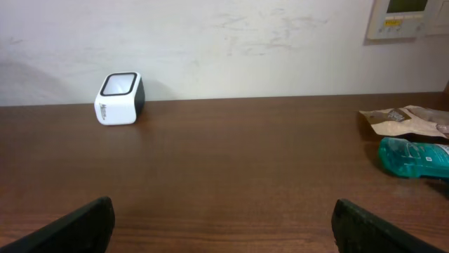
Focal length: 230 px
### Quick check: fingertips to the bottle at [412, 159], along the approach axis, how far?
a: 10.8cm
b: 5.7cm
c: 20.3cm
c: 20.3cm

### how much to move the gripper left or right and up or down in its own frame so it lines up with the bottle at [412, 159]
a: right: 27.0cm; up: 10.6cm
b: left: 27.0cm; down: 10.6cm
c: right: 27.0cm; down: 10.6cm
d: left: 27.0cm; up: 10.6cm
c: right: 27.0cm; down: 10.6cm

